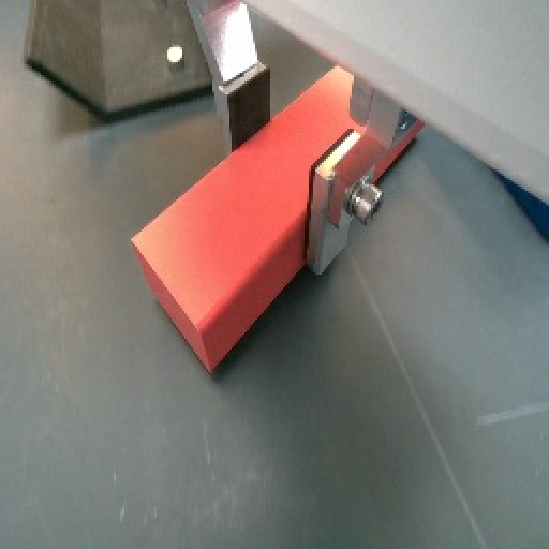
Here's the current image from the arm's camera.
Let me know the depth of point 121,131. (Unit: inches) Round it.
8
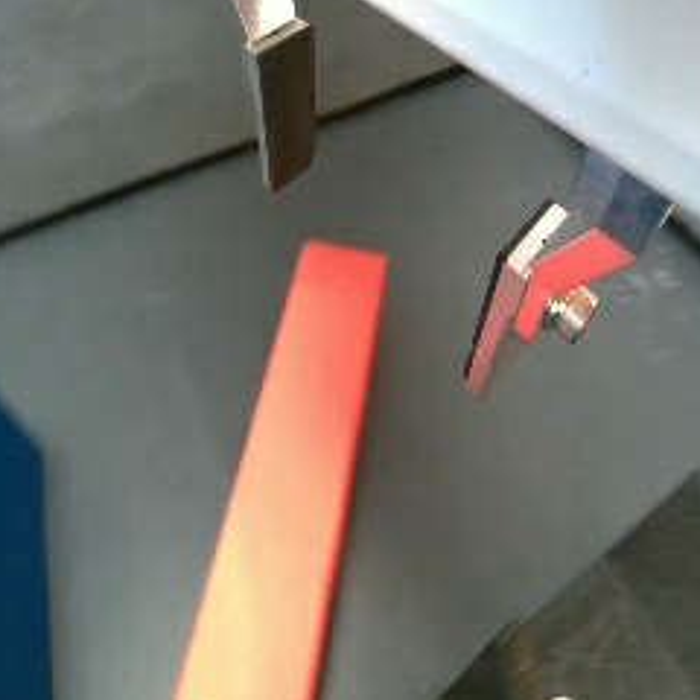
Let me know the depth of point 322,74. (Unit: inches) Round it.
12
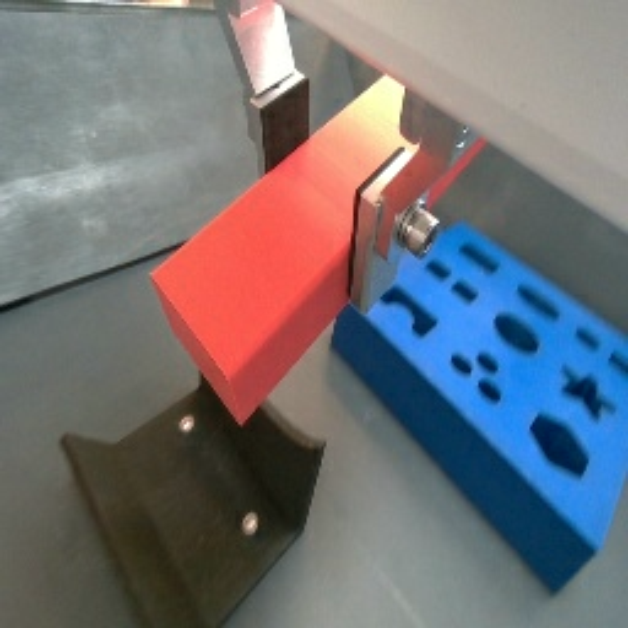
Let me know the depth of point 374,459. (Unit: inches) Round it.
12
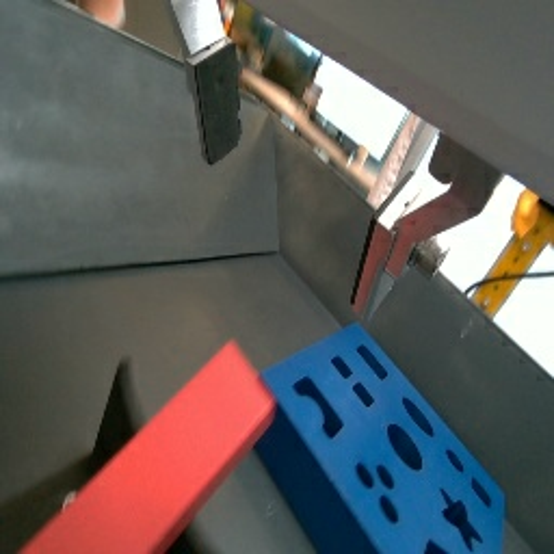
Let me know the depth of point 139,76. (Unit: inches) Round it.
16
